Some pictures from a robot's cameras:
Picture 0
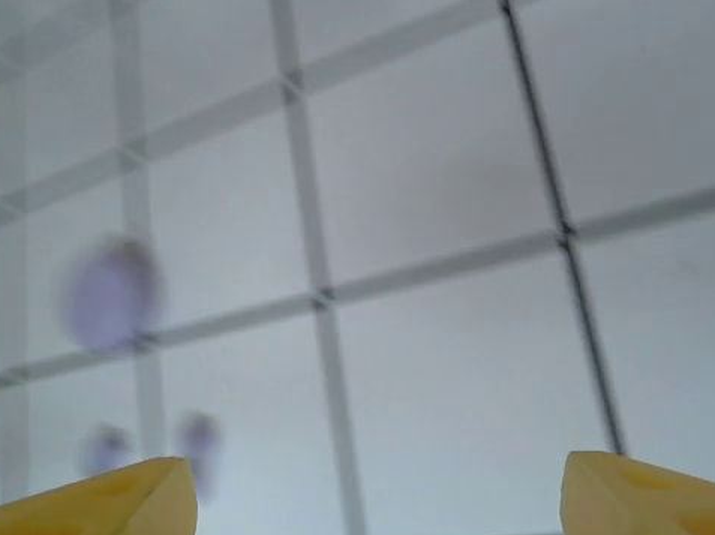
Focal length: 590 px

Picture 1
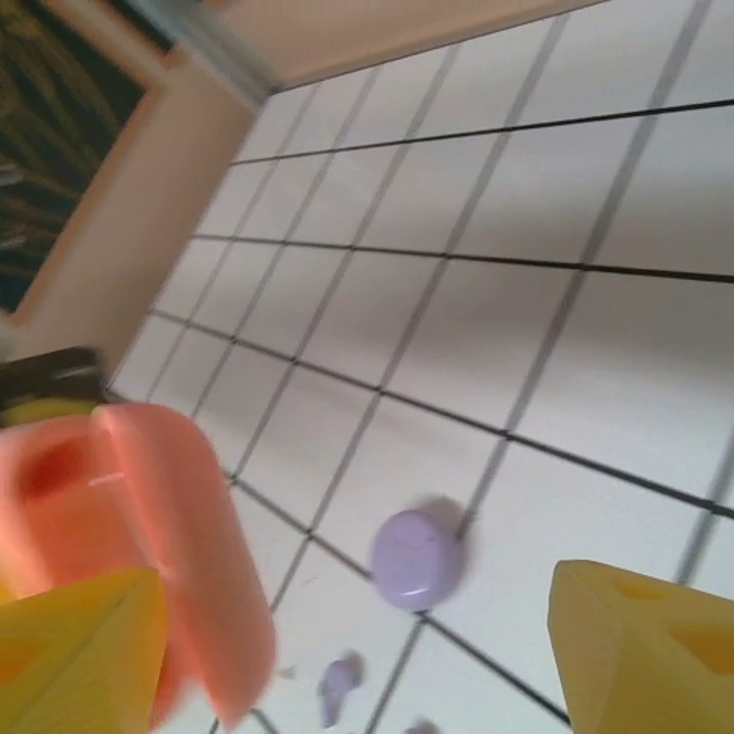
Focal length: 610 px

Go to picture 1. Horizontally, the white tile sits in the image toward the right.
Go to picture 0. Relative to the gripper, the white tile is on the right.
